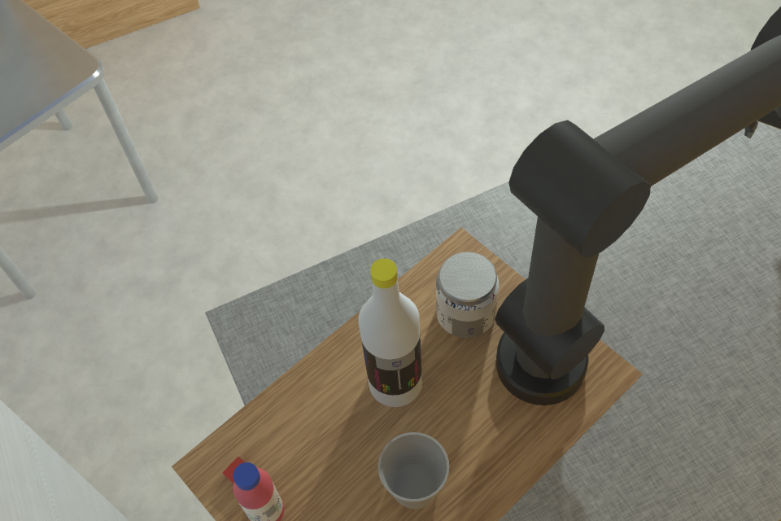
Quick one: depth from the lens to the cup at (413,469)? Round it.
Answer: roughly 114cm
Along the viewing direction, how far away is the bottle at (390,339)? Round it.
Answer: roughly 104cm
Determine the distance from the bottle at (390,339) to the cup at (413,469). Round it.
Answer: roughly 22cm
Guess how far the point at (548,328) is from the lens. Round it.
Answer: roughly 105cm
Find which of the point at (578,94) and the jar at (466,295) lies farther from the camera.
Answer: the point at (578,94)
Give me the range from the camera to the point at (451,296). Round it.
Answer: roughly 117cm
